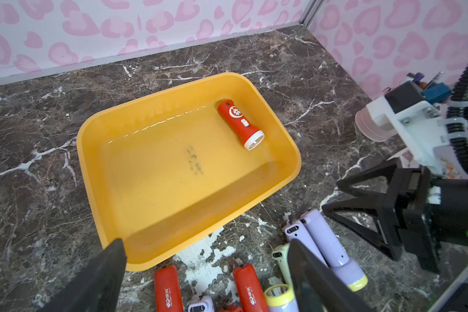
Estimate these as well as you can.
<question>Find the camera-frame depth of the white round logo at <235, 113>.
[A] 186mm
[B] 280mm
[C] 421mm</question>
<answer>[C]</answer>
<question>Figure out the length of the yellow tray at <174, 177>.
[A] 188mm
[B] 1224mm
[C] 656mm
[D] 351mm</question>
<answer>[D]</answer>
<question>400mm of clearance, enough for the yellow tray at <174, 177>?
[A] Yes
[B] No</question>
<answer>[A]</answer>
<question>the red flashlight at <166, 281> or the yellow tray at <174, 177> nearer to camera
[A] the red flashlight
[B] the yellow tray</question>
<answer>[A]</answer>
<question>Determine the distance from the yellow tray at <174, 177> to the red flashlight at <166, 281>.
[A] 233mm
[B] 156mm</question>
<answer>[B]</answer>
